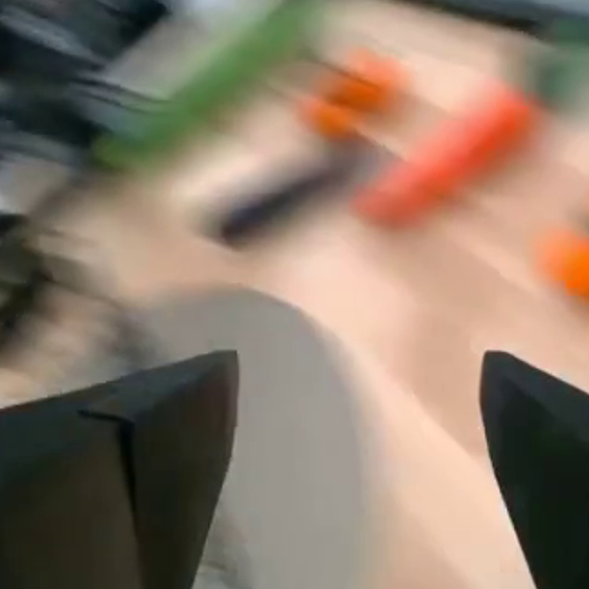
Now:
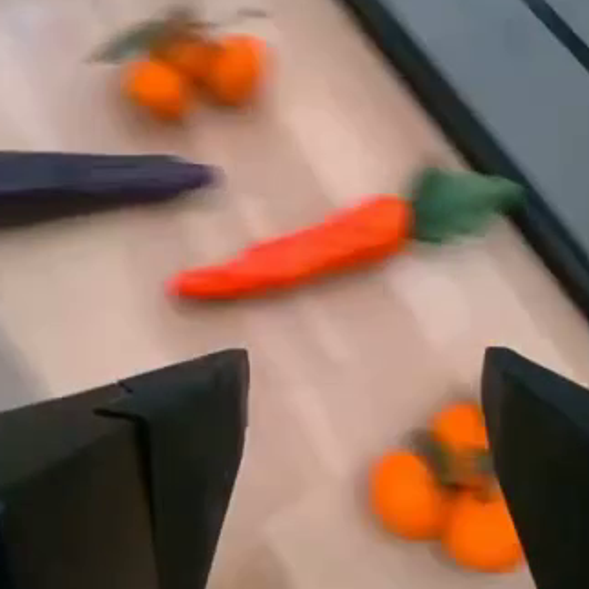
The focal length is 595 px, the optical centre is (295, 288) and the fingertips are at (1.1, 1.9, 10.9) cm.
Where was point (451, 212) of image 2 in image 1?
[576, 82]
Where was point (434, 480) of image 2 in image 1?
out of view
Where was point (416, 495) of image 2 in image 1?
[587, 256]
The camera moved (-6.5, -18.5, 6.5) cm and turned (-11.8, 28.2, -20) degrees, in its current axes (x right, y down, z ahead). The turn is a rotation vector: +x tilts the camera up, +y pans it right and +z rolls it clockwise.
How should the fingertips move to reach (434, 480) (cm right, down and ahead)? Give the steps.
Same point in image 1: out of view, so can't triangulate
Depth ≈ 29.3 cm
Right of the camera = (x - centre x) × depth / focal length = (434 - 295) × 29.3 / 595 = 6.8 cm
Down from the camera = (y - centre y) × depth / focal length = (480 - 288) × 29.3 / 595 = 9.5 cm
Offset = (right, down, depth) - fingertips = (6.8, 9.5, 29.3) - (1.1, 1.9, 10.9) = (5.7, 7.6, 18.4) cm
Would the fingertips close on that exact spot? no
